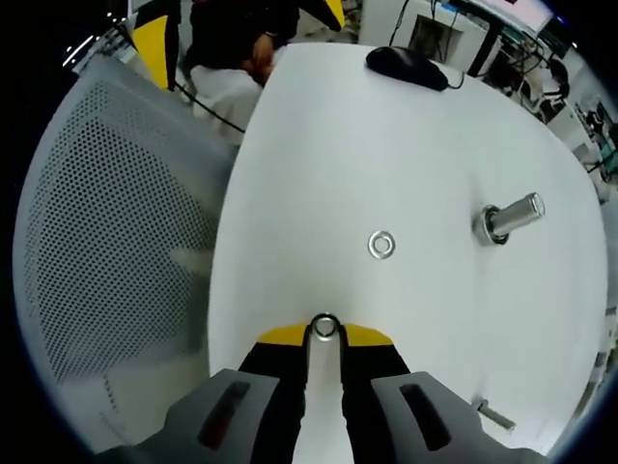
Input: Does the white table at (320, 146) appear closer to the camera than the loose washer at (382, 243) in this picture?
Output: No.
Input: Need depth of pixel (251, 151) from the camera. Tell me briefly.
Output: I'd say 15.9 cm.
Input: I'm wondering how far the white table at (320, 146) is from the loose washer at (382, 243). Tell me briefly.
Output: About 9.1 cm apart.
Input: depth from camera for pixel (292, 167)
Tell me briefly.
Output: About 15.3 cm from the camera.
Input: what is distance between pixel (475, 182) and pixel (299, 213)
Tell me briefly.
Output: It's about 16.5 cm.
